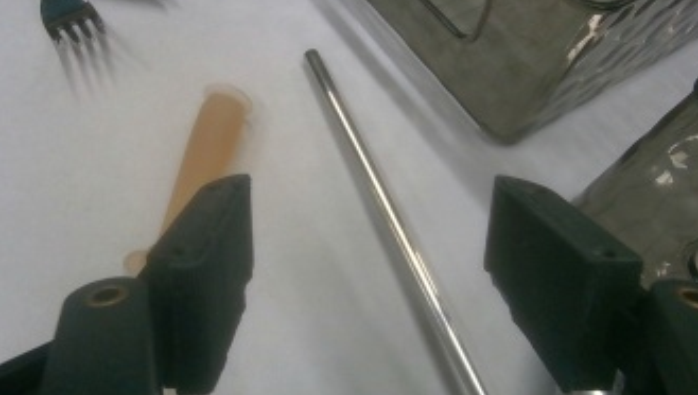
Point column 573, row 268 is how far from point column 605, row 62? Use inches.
5.2 inches
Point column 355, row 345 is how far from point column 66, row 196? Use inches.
4.9 inches
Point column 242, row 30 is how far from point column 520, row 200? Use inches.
6.9 inches
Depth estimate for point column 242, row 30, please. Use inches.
8.6 inches
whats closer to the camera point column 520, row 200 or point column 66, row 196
point column 520, row 200
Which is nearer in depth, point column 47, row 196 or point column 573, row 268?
point column 573, row 268
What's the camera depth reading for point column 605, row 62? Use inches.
6.9 inches
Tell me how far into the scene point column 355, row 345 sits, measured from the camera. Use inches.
6.3 inches
